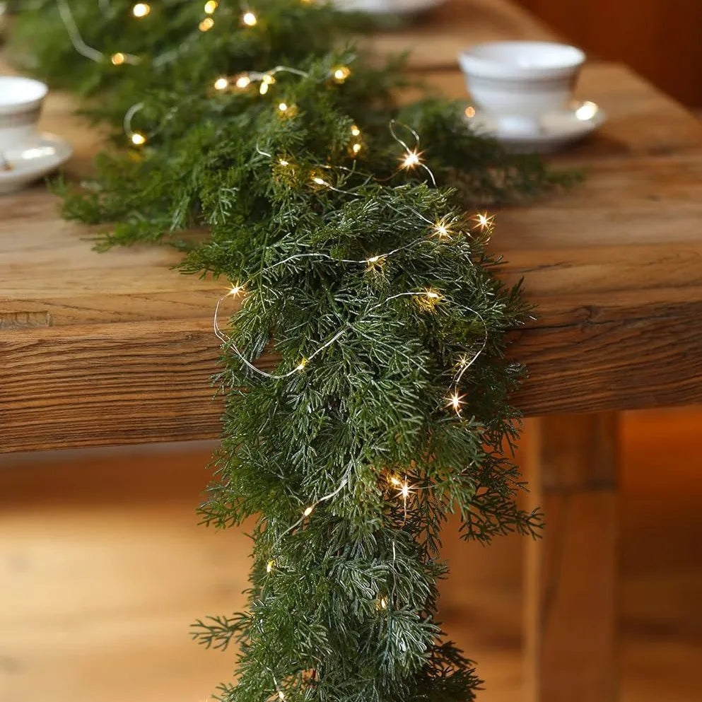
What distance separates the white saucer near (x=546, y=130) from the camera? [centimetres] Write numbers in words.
one hundred twenty-five centimetres
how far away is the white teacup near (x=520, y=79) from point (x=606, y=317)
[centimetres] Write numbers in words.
thirty-one centimetres
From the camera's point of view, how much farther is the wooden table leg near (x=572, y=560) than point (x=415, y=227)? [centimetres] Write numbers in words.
forty-two centimetres
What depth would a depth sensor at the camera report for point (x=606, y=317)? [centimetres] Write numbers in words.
one hundred one centimetres
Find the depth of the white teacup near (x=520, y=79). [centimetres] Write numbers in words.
one hundred twenty-five centimetres
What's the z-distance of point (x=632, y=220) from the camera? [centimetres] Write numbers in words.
one hundred eleven centimetres
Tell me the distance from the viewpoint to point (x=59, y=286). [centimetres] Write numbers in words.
one hundred one centimetres
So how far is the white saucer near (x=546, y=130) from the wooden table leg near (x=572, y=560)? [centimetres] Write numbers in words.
thirty-eight centimetres
